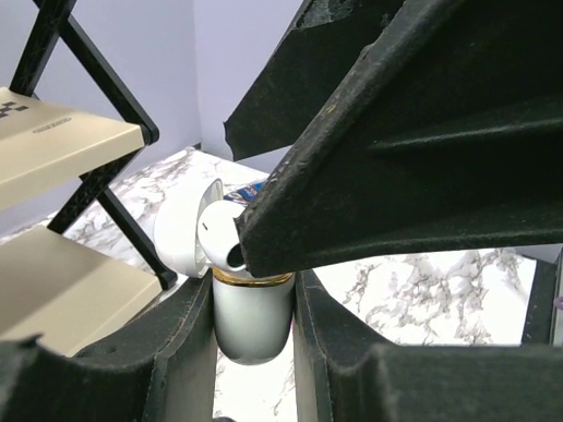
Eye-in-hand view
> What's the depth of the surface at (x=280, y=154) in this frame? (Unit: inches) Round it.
Maybe 35 in.
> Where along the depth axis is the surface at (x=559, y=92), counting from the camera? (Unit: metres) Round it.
Looks like 0.08 m.
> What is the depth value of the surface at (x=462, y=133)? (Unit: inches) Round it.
Somewhere near 3 in.
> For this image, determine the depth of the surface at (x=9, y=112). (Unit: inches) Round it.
Around 18 in.
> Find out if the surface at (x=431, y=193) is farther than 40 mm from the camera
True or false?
True
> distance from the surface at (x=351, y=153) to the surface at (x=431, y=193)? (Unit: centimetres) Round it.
They're about 2 cm apart.
